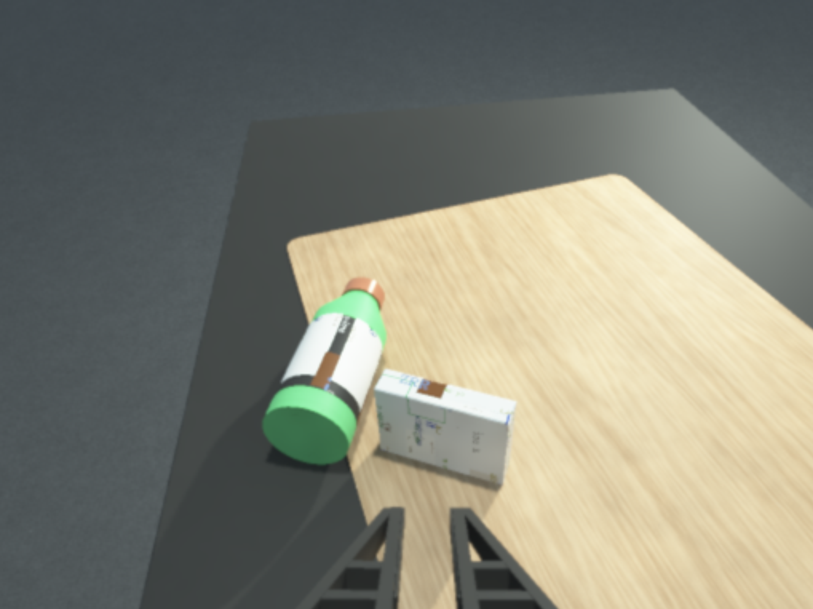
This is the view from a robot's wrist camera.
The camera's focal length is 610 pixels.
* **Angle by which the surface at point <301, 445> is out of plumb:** 0 degrees
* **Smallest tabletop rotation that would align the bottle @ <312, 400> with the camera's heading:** 14 degrees
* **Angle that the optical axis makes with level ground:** 40 degrees
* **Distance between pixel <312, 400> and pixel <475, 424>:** 9.0 centimetres
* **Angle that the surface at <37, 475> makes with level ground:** 0 degrees
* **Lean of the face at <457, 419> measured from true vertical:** 1 degree
